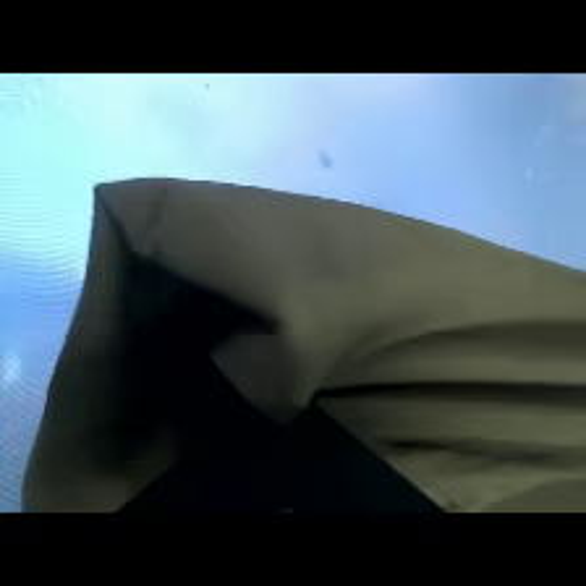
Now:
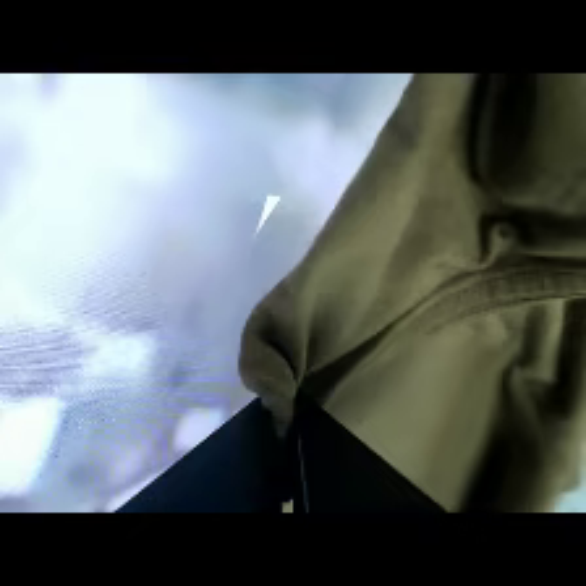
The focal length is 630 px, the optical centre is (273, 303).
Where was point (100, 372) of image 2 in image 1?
out of view
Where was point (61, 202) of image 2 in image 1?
out of view
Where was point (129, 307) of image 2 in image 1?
out of view
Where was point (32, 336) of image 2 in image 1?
out of view
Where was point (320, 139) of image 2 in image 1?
out of view
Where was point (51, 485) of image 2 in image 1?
out of view
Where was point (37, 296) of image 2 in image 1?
out of view
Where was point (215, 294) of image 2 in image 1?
out of view
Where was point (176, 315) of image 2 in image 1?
out of view
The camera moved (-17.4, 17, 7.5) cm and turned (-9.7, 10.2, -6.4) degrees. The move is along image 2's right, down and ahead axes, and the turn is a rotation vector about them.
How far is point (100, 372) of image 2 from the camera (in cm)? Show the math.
Match in image 1: out of view, so can't triangulate
Depth by eye ~ 15.7 cm
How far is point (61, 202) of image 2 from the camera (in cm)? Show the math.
Match in image 1: out of view, so can't triangulate
Depth by eye ~ 13.0 cm
